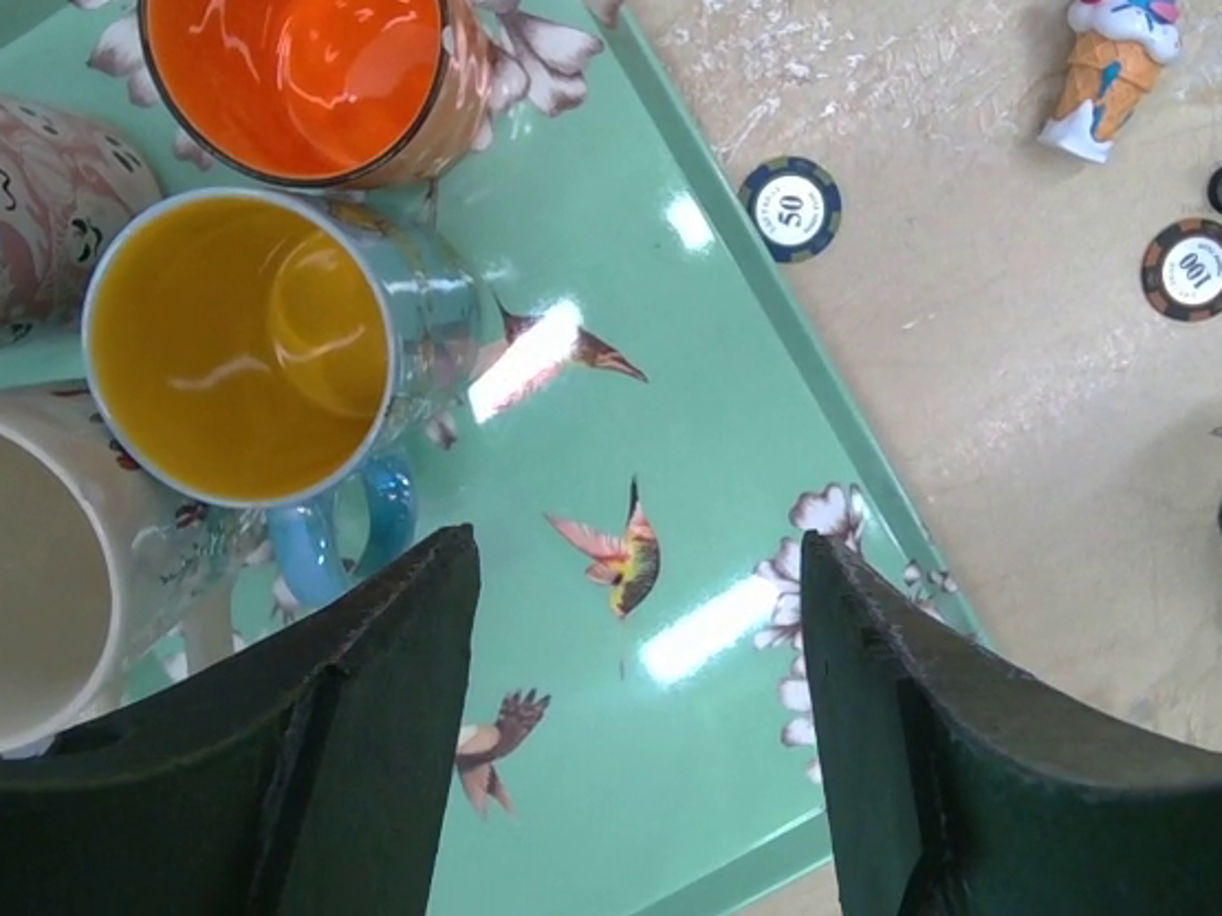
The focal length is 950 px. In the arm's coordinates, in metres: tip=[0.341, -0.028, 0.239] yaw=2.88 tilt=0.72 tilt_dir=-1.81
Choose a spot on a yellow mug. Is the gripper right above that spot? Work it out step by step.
Yellow mug: pixel (280, 309)
Where the gripper would land: (674, 389)
Gap right in the picture ≈ -0.142 m
Gap up in the picture ≈ 0.031 m
Picture right, in the arm's axes = (cos(yaw), sin(yaw)) = (cos(2.88), sin(2.88)) = (-0.966, 0.259)
Picture up, in the arm's axes = (-sin(yaw), cos(yaw)) = (-0.259, -0.966)
Move = gap right × picture right + gap up × picture up = -0.142 × (-0.966, 0.259) + 0.031 × (-0.259, -0.966) = (0.129, -0.067) m
Goal = tip + move = (0.341, -0.028) + (0.129, -0.067) = (0.470, -0.095) m
Distance to move = √(0.129² + (-0.067)²) = 0.145 m
Lined up (within 0.02 m)? 0.145 ≥ 0.02, so no
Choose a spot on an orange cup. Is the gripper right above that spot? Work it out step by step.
Orange cup: pixel (313, 36)
Where the gripper would land: (674, 389)
Gap right in the picture ≈ -0.129 m
Gap up in the picture ≈ 0.128 m
Picture right, in the arm's axes = (cos(yaw), sin(yaw)) = (cos(2.88), sin(2.88)) = (-0.966, 0.259)
Picture up, in the arm's axes = (-sin(yaw), cos(yaw)) = (-0.259, -0.966)
Move = gap right × picture right + gap up × picture up = -0.129 × (-0.966, 0.259) + 0.128 × (-0.259, -0.966) = (0.091, -0.157) m
Goal = tip + move = (0.341, -0.028) + (0.091, -0.157) = (0.432, -0.185) m
Distance to move = √(0.091² + (-0.157)²) = 0.181 m
Lined up (within 0.02 m)? 0.181 ≥ 0.02, so no
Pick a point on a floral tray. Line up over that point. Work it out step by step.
Floral tray: pixel (637, 734)
Where the gripper would land: (674, 389)
Gap right in the picture ≈ -0.016 m
Gap up in the picture ≈ -0.145 m
Picture right, in the arm's axes = (cos(yaw), sin(yaw)) = (cos(2.88), sin(2.88)) = (-0.966, 0.259)
Picture up, in the arm's axes = (-sin(yaw), cos(yaw)) = (-0.259, -0.966)
Move = gap right × picture right + gap up × picture up = -0.016 × (-0.966, 0.259) + (-0.145) × (-0.259, -0.966) = (0.053, 0.136) m
Goal = tip + move = (0.341, -0.028) + (0.053, 0.136) = (0.394, 0.108) m
Distance to move = √(0.053² + 0.136²) = 0.146 m
Lined up before moving (within 0.02 m)? 0.146 ≥ 0.02, so no
